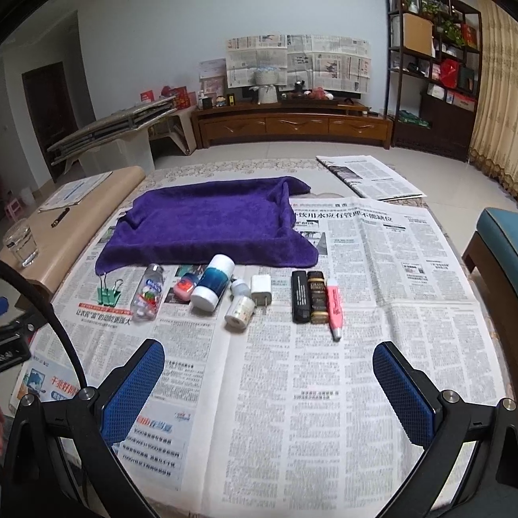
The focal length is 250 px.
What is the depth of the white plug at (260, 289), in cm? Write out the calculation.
Actual span ≈ 3.9 cm
Edges: (260, 274), (261, 305)
Span in pixels = sqrt((261 - 260)^2 + (305 - 274)^2) = 31 px
Depth = focal length * actual span / span in pixels = 250 * 3.9 / 31 = 31.5 cm
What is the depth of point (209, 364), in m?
0.264
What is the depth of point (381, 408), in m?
0.211
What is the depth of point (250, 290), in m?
0.315
